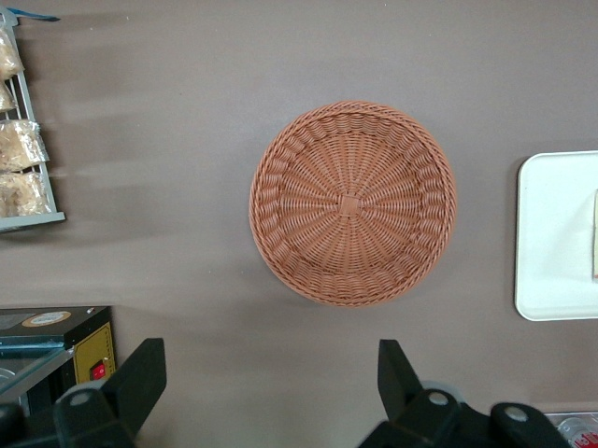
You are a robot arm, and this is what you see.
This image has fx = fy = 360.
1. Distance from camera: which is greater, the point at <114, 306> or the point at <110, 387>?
point at <114, 306>
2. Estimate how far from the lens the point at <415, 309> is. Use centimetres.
58.9
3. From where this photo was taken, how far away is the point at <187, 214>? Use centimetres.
57.7
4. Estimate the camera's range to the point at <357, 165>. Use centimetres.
55.0
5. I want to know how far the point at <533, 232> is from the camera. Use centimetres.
56.7
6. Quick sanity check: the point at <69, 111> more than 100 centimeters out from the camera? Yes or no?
No
